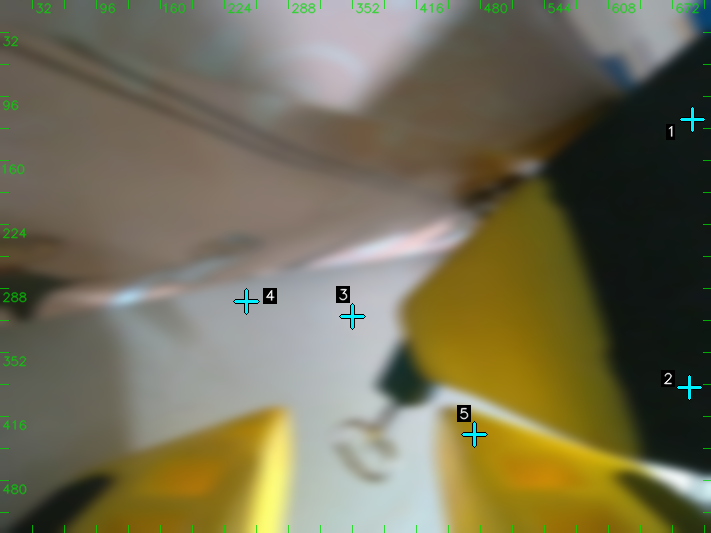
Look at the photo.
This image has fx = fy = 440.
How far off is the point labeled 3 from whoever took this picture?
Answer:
Around 5.5in.
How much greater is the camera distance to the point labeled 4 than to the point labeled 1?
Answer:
Around 2.8in.
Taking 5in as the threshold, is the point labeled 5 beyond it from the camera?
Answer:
No.
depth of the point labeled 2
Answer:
Around 1.8in.
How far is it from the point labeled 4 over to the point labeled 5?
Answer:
Around 2.6in.
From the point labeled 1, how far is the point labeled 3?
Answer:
Around 4.2in.
